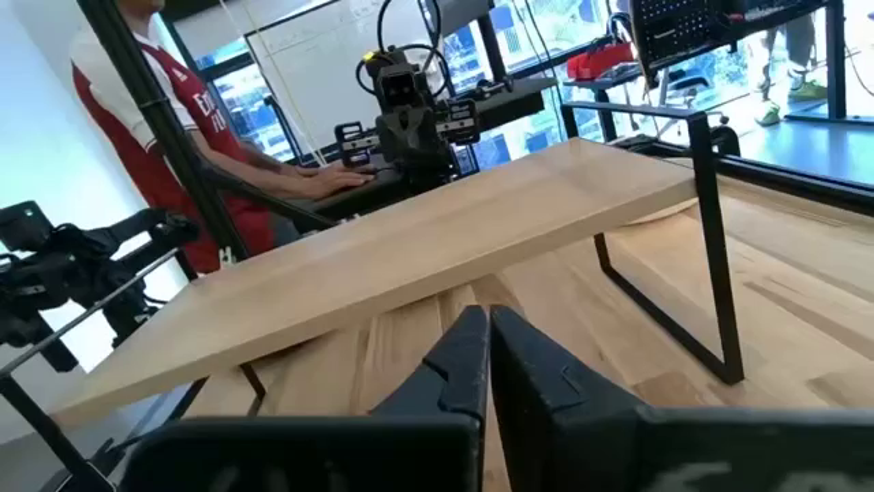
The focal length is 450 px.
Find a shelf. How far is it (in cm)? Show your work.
Position in the image: (451, 224)
Endpoints: (94, 369), (656, 160)
Span in pixels = sqrt((656 - 94)^2 + (369 - 160)^2) = 600 px
True span: about 40.0 cm
Distance = focal length * true span / span in pixels = 450 * 40.0 / 600 = 30.0 cm
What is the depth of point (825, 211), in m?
0.43
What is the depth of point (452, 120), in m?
0.59
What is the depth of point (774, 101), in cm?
322.1
